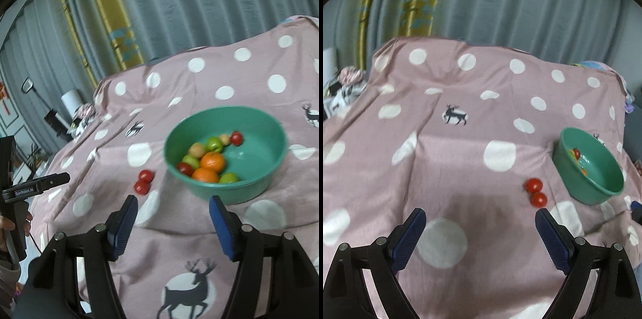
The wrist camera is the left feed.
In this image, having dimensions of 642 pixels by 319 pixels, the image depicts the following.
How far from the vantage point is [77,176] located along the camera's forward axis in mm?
387

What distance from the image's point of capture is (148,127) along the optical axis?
49.8 centimetres

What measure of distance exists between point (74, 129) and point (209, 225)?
958 millimetres

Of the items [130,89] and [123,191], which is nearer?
[123,191]

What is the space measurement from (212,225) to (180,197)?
7.5 centimetres

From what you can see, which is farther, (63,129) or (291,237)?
(63,129)

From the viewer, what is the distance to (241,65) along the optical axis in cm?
42.2

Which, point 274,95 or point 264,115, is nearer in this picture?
point 264,115

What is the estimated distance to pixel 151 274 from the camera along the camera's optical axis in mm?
160

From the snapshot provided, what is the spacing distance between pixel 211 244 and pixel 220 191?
0.232 ft

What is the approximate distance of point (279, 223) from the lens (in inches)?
5.84

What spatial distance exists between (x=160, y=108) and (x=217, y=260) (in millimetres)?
561

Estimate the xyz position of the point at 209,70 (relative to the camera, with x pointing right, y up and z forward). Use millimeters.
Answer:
(190, 358, 498)

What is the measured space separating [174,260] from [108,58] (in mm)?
1305

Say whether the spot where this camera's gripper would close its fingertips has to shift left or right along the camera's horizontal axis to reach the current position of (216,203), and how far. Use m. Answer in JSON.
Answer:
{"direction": "right", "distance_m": 0.025}

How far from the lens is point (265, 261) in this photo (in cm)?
11.8

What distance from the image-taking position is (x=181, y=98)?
55.6 centimetres

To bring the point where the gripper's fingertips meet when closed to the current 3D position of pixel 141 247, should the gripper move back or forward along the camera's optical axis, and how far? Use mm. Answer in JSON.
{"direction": "forward", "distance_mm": 43}

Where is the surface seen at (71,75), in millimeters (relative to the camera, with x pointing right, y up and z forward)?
(-873, 802, 1097)

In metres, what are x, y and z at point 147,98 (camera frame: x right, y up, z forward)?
(-0.061, 0.285, 0.658)

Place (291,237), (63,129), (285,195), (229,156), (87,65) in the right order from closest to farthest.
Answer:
(291,237) < (285,195) < (229,156) < (87,65) < (63,129)

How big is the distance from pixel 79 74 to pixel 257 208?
5.156 ft

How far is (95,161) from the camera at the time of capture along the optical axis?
0.44 metres

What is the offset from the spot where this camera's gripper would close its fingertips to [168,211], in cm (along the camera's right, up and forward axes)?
(-0.1, -4.4, 9.6)

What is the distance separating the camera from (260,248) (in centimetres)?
5.0

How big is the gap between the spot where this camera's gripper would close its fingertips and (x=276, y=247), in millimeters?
90

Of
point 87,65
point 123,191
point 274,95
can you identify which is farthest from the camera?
point 87,65
